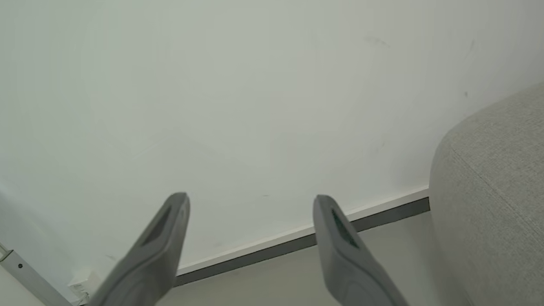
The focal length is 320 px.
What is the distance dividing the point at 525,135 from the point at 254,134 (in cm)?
50.3

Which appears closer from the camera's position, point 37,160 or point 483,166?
point 483,166

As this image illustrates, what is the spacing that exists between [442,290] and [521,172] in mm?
382

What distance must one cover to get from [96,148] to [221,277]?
50.7 centimetres

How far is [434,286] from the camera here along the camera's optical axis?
61.2cm

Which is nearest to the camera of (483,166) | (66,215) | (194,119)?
(483,166)

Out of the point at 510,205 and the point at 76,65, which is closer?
the point at 510,205

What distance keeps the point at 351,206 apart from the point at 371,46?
1.246 ft

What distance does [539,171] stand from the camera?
0.304m

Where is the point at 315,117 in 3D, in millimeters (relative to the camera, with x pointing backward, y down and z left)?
(-714, -77, -94)

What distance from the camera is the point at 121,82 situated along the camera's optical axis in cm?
70.1

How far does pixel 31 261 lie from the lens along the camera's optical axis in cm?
97.5

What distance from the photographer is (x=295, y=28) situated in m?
0.638

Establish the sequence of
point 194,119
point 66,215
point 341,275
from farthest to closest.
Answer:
point 66,215 > point 194,119 > point 341,275

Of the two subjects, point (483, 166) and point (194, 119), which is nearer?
point (483, 166)

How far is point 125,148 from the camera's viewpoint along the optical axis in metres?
0.772

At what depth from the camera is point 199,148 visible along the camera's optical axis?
0.762 meters

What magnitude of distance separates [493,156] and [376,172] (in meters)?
0.408

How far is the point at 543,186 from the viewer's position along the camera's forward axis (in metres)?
0.290

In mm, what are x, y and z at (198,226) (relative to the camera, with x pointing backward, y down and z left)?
(-865, 206, 208)

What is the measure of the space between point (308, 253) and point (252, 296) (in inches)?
7.44

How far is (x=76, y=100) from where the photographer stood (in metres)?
0.724

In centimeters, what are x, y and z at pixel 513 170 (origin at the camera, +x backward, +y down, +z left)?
(-32.6, 1.8, -24.5)
